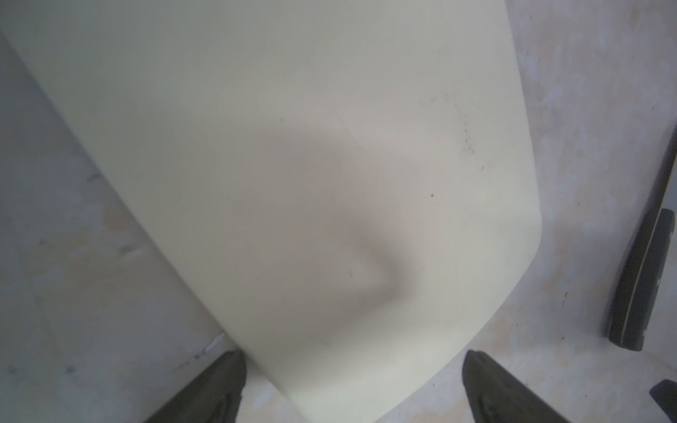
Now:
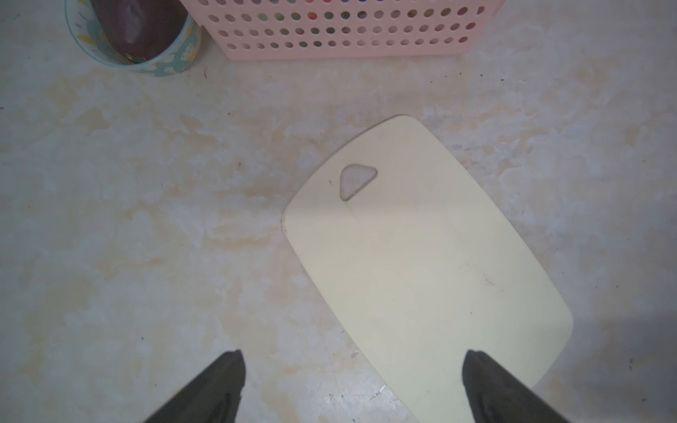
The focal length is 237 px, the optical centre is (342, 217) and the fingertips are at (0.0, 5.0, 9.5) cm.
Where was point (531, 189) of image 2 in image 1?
[545, 21]
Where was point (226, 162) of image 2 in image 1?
out of view
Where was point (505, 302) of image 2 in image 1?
[481, 190]
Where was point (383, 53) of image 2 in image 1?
out of view
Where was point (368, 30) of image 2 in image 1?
out of view
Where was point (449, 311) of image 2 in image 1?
[403, 182]
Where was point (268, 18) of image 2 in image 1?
out of view
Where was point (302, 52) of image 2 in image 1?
out of view
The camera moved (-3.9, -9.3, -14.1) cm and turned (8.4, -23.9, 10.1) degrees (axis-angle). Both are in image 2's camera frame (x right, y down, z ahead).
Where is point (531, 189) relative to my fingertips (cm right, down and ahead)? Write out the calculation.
Match in image 1: (545, 21)
Lens distortion: small
Without the rotation = (545, 21) rotated by (-8.4, 23.9, -10.1) degrees = (695, -71)
Shift in y = -71 - 189 = -260 px
Pixels from centre = -71 - 217 = -288 px
Depth = (focal length · move down - pixels from centre · move ahead) / shift = (237 · (-9.3) - (-288) · (-14.1)) / (-260) = (-2204.1 - 4060.8) / (-260) = -6264.9 / (-260) = 24.1 cm
Right of the camera = (x - centre x) · depth / focal length = (531 - 342) · 24.1 / 237 = 19.2 cm
Down from the camera = (y - centre y) · depth / focal length = (189 - 217) · 24.1 / 237 = -2.8 cm
Offset = (right, down, depth) - fingertips = (19.2, -2.8, 24.1) - (0.0, 5.0, 9.5) = (19.2, -7.8, 14.6) cm
Is that point where the fingertips would close? no
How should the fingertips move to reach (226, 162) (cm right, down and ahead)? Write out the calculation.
Match in image 1: out of view, so can't triangulate
Depth by eye ≈ 25.2 cm
Right of the camera ≈ -12.3 cm
Down from the camera ≈ -5.5 cm
Offset = (right, down, depth) - fingertips = (-12.3, -5.5, 25.2) - (0.0, 5.0, 9.5) = (-12.3, -10.5, 15.7) cm
Is that point where the fingertips would close? no
